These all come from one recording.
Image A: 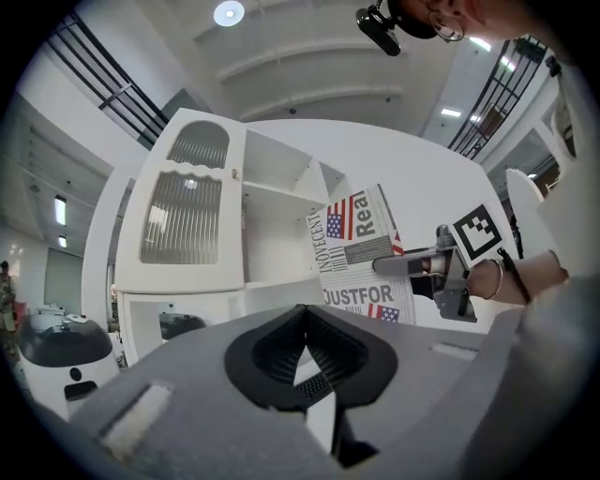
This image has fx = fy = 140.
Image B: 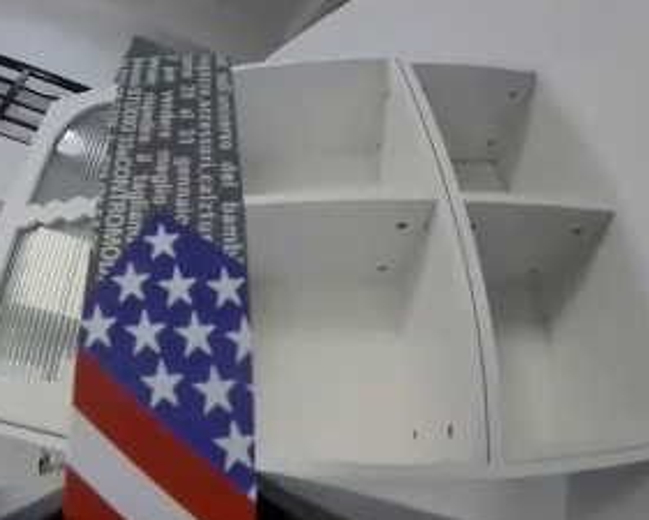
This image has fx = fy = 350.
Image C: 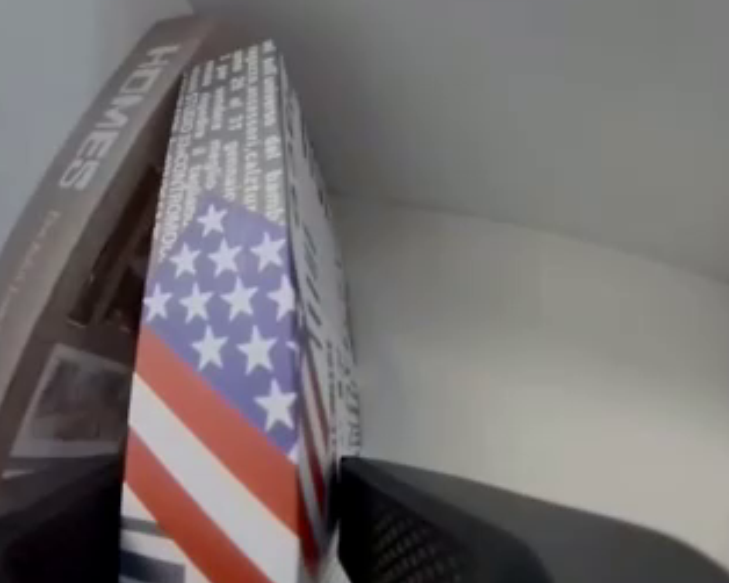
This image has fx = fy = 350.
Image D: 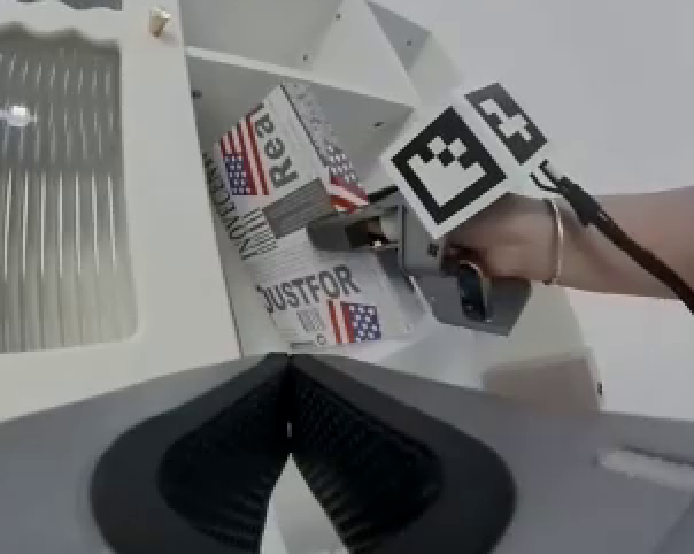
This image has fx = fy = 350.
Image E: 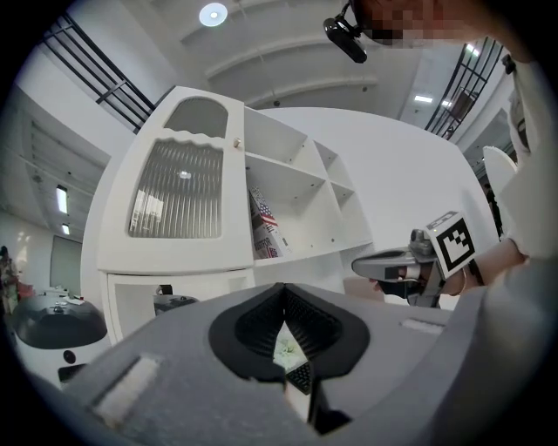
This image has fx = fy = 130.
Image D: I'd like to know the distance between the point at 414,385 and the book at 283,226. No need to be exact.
~27 cm
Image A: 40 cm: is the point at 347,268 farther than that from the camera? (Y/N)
N
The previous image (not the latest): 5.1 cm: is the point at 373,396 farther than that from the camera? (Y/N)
Y
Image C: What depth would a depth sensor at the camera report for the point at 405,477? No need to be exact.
~8 cm
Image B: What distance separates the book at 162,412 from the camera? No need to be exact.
~7 cm
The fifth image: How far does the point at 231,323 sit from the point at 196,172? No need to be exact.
~31 cm
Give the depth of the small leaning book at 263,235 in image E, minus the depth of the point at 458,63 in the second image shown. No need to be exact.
-20 cm
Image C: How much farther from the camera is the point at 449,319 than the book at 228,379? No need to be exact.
~16 cm
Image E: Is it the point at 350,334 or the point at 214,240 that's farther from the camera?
the point at 214,240
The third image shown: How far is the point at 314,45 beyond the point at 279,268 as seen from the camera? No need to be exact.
~8 cm
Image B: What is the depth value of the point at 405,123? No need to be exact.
~60 cm
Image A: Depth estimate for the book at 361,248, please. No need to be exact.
~25 cm
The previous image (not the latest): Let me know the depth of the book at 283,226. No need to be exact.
~35 cm
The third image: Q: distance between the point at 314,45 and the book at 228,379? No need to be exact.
~17 cm
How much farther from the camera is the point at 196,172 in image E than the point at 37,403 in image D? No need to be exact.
12 cm
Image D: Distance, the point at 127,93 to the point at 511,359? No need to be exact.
~87 cm
